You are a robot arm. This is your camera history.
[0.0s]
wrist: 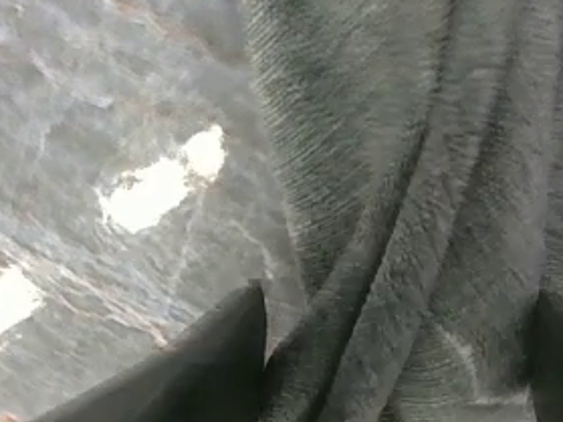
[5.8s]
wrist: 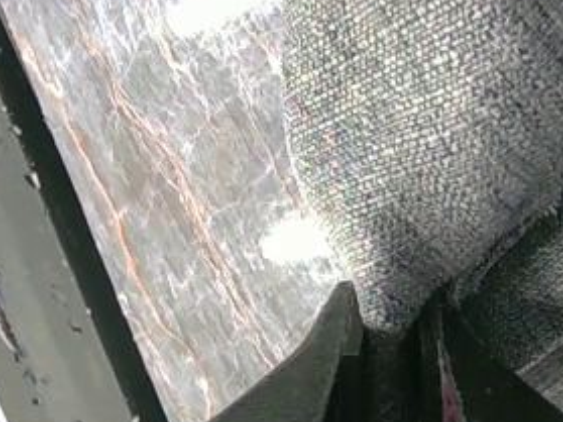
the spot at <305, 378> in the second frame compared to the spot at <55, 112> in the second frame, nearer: The spot at <305, 378> in the second frame.
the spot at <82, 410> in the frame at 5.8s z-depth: 317 mm.
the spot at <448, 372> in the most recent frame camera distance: 100 mm.
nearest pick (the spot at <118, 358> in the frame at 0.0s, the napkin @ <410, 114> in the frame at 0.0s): The napkin @ <410, 114> in the frame at 0.0s.
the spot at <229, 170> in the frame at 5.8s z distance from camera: 200 mm.
